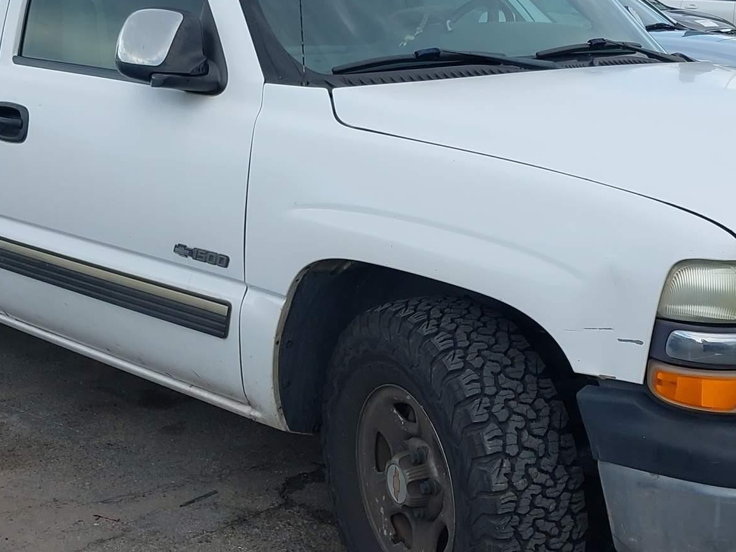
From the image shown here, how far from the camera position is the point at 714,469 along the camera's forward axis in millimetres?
2432

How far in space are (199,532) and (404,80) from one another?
58.5 inches

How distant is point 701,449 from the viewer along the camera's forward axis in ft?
7.99

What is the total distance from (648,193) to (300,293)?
1.01m

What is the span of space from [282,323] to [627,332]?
3.35 ft

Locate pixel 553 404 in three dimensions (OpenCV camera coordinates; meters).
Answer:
(0.40, 0.28, 2.75)

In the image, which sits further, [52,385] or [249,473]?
[52,385]

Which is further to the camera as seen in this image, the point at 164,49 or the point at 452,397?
the point at 164,49

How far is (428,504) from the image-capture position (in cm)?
298

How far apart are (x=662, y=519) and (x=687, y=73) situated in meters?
1.65

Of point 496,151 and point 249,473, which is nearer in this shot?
point 496,151

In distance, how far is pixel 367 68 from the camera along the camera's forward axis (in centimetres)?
333

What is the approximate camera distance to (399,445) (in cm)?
304

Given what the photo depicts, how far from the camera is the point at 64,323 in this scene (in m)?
4.01

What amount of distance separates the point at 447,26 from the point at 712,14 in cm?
1405

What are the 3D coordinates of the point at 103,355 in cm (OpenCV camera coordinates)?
(-83, 25, 399)

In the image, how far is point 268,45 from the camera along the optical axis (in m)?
3.33

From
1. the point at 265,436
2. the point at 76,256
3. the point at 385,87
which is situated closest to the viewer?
the point at 385,87

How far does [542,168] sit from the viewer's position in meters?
2.69

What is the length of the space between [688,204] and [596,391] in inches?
16.4

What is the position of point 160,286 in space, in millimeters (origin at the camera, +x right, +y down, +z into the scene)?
(-580, 29, 3555)

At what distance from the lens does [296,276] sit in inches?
124

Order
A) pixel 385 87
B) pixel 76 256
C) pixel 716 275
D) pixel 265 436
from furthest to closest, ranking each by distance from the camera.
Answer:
1. pixel 265 436
2. pixel 76 256
3. pixel 385 87
4. pixel 716 275
